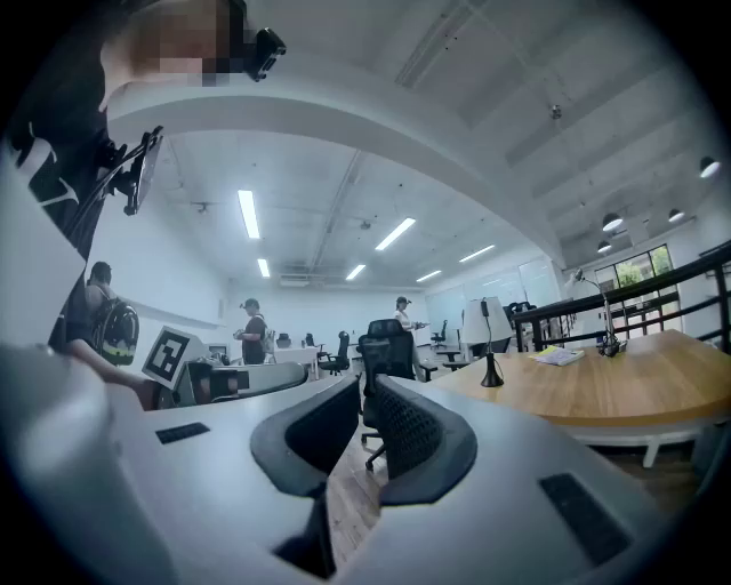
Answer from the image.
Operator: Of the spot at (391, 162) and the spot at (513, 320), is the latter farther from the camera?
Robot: Nope
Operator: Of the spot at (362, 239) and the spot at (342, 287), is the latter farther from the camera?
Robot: Yep
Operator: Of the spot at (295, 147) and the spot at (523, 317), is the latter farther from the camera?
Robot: Nope
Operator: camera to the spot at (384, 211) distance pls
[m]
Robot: Roughly 3.7 m from the viewpoint.
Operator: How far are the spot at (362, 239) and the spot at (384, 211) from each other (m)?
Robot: approx 1.1 m
